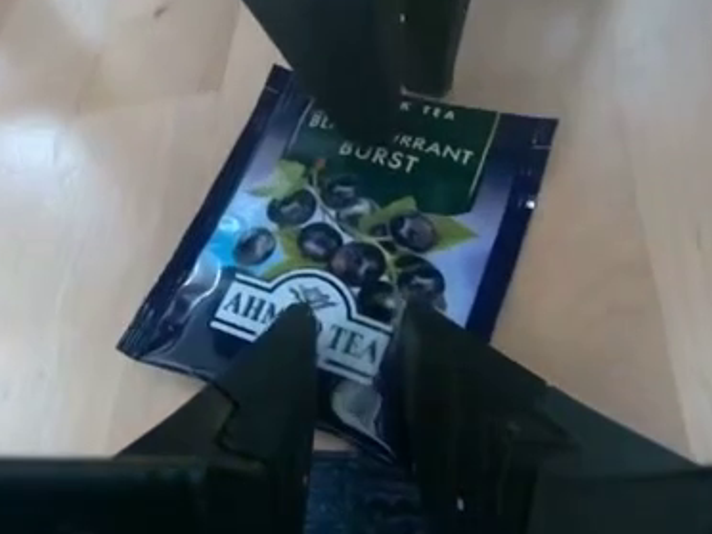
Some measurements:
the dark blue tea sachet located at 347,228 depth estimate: 119mm
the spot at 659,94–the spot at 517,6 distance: 39mm
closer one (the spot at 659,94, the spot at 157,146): the spot at 659,94
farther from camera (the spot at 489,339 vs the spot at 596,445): the spot at 489,339
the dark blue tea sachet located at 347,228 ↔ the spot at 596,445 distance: 64mm
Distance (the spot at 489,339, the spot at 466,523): 30mm
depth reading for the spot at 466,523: 85mm
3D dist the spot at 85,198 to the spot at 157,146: 21mm
